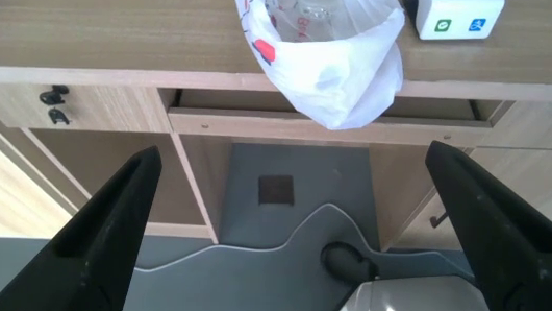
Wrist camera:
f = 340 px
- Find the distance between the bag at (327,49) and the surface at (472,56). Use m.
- 0.248 m
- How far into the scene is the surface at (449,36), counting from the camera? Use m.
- 0.478 m
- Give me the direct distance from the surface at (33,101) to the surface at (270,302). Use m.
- 0.753 m
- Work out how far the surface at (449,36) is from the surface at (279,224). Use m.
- 0.744 m
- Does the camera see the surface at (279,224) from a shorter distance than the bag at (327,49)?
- No
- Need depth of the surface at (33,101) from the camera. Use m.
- 0.506 m
